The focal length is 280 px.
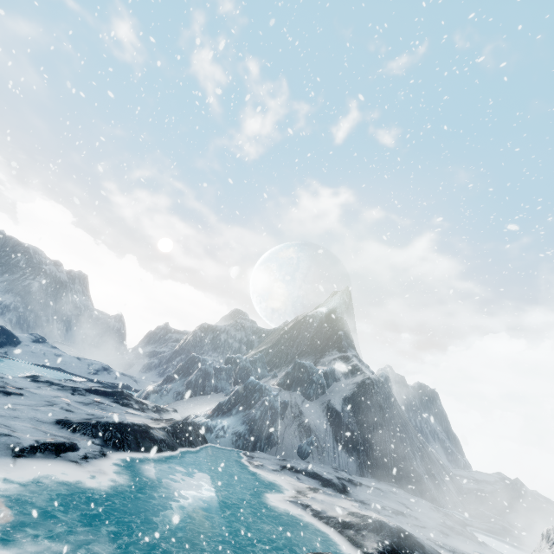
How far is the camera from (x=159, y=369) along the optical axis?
79.2 metres

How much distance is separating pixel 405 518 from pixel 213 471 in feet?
37.2

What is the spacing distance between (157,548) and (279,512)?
647cm

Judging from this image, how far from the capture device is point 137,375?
7662 cm

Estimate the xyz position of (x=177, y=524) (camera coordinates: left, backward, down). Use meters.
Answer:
(3.12, -8.72, 7.78)

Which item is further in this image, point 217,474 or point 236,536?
point 217,474

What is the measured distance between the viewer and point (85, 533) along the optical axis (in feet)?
22.7

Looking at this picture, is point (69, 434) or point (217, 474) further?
point (217, 474)

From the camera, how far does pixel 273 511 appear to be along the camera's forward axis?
11.9 metres

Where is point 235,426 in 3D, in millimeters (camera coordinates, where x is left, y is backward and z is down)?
(3784, -24969, 13460)

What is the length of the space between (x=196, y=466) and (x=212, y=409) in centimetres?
1161

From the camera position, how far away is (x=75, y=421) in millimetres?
14211

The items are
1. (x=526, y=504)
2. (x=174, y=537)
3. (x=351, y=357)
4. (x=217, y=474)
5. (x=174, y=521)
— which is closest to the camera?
(x=174, y=537)

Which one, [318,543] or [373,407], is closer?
[318,543]

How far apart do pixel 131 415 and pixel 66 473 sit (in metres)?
13.1

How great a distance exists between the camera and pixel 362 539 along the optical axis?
1068cm

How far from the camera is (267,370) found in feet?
157

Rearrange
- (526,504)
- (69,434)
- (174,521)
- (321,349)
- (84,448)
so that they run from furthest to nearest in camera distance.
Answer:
(321,349) → (526,504) → (69,434) → (84,448) → (174,521)

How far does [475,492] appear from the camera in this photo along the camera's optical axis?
1273 inches

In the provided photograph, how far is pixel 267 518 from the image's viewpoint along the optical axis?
11102 millimetres

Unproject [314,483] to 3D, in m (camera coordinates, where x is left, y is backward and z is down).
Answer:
(-2.42, -17.83, 13.29)

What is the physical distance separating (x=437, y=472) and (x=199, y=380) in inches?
1153

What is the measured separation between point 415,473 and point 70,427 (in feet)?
95.8
